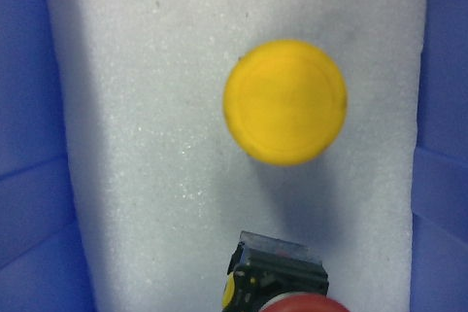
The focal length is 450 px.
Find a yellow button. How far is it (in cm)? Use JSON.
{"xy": [284, 97], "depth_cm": 15.8}
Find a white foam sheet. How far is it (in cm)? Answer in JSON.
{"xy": [153, 29], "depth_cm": 21.9}
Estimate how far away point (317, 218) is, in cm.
24.0
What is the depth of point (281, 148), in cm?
16.2
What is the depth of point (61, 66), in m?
0.217
